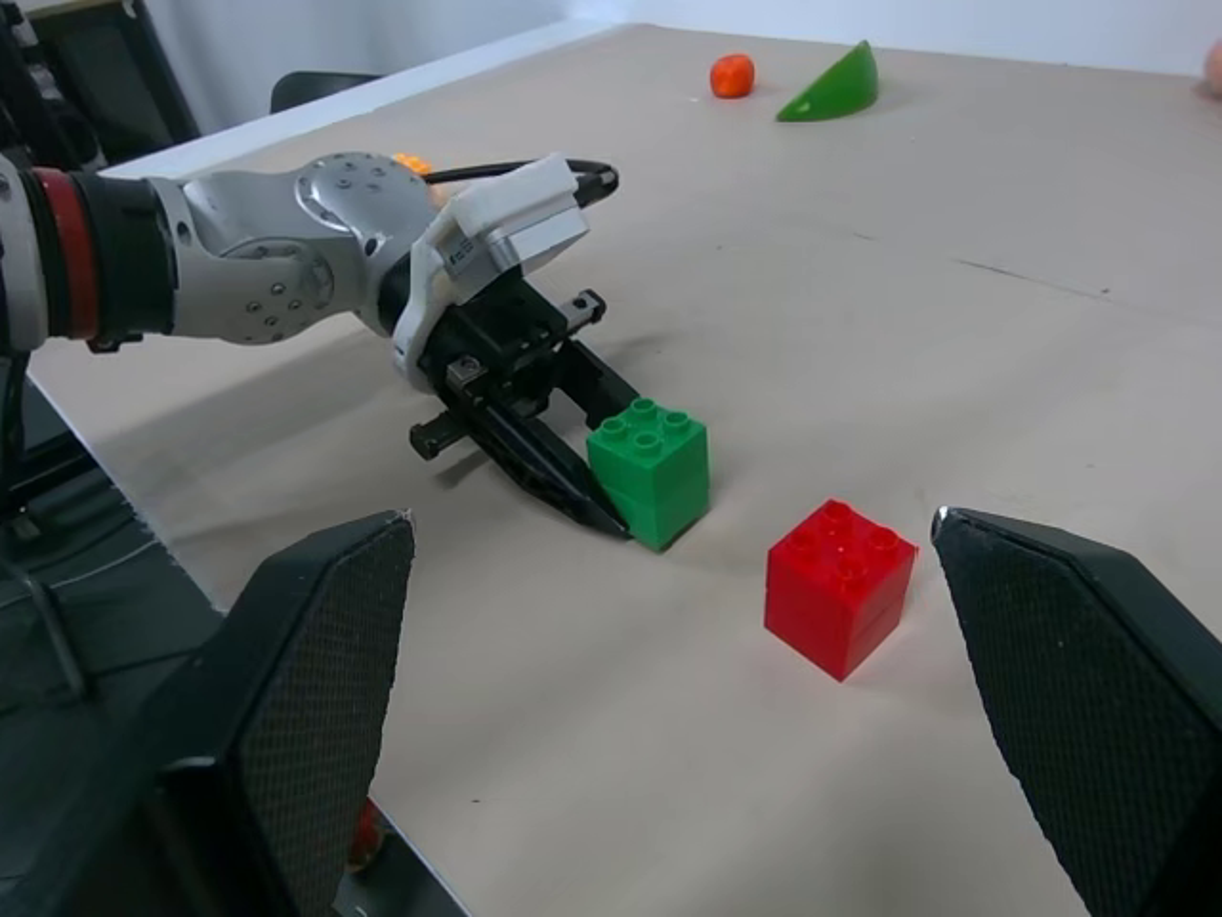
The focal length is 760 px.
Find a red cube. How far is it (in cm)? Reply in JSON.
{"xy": [837, 583], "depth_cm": 21.0}
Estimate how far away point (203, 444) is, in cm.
35.3
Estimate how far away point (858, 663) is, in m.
0.23
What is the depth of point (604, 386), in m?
0.30
